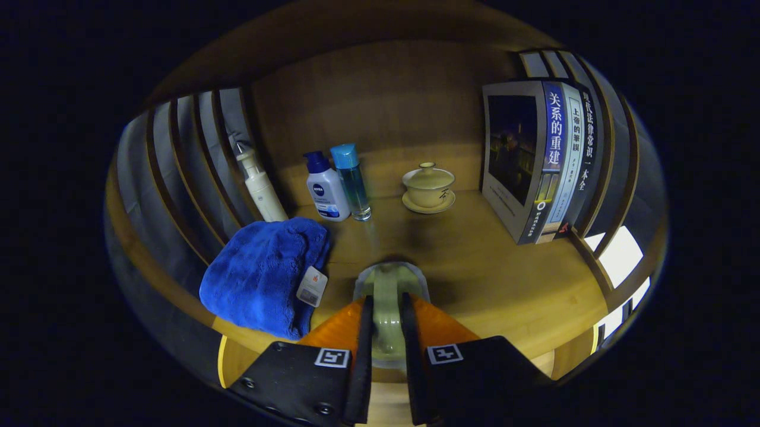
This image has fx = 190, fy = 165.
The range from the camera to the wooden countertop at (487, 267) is 206 mm.
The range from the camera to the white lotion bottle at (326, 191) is 291 mm.
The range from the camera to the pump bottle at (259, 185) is 277 mm.
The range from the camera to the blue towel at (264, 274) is 159 mm.
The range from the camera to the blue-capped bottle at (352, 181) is 277 mm.
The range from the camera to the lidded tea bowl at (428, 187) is 270 mm.
